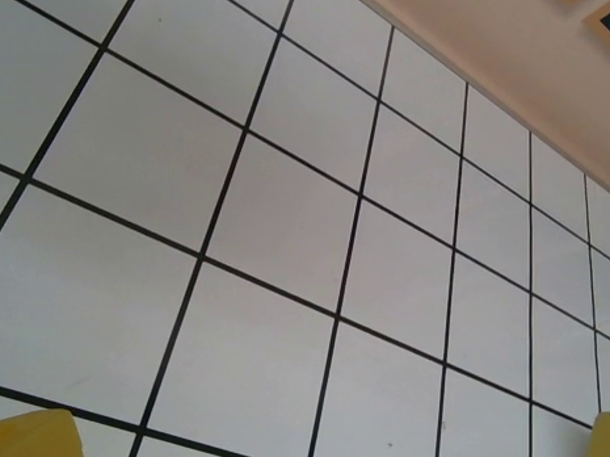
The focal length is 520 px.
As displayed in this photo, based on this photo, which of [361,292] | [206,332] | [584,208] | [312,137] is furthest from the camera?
[584,208]

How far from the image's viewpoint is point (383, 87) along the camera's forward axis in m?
0.454

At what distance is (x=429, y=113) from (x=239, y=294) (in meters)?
0.268

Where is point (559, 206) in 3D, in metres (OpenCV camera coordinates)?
(0.274, -0.023, 0.546)

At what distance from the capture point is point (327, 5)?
45.1 cm

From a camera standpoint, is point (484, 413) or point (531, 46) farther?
point (531, 46)

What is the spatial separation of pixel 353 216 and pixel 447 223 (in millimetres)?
101

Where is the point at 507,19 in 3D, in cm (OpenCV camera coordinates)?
(19.6, -20.2, 49.8)

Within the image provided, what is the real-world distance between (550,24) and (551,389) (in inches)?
13.49

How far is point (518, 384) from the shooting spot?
16.35 inches

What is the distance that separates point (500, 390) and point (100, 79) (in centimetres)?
36.3

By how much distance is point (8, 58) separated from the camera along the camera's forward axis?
29.0 centimetres

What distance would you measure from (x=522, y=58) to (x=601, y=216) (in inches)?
8.27

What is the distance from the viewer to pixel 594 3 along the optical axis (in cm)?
47.0

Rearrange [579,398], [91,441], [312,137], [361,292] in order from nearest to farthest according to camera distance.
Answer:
[91,441]
[361,292]
[312,137]
[579,398]

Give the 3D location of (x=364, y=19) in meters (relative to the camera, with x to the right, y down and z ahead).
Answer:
(0.054, -0.189, 0.472)

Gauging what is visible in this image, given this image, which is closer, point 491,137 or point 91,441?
point 91,441

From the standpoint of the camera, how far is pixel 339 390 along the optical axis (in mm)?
325

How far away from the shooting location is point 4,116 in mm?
278

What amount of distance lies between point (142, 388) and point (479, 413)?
0.823ft

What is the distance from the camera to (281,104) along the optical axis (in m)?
0.383

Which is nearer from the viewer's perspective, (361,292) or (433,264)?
(361,292)

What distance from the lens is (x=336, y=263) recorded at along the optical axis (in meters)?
0.359
